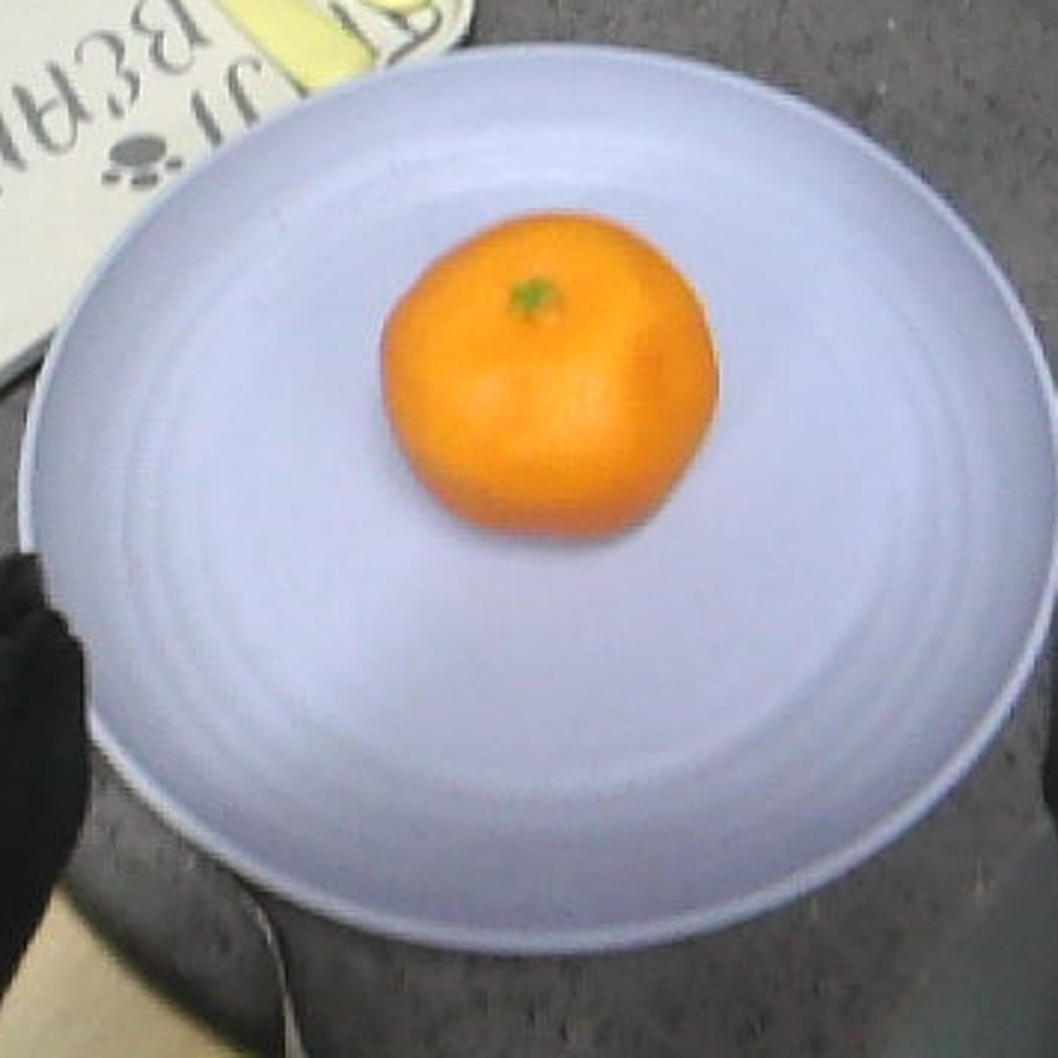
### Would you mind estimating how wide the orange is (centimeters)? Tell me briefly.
The orange: about 7.0 centimetres.

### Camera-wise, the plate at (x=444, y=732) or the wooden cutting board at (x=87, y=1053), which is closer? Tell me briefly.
Should be the wooden cutting board.

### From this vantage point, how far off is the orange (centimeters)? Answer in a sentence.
I'd say 28.8 centimetres.

